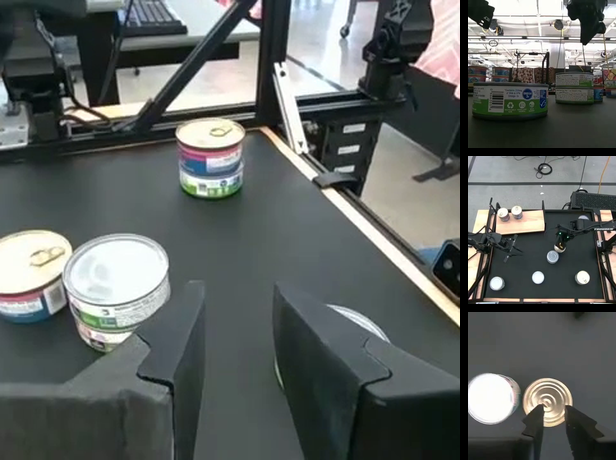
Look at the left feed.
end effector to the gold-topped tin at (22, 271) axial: 23 centimeters
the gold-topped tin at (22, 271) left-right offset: left 17 centimeters
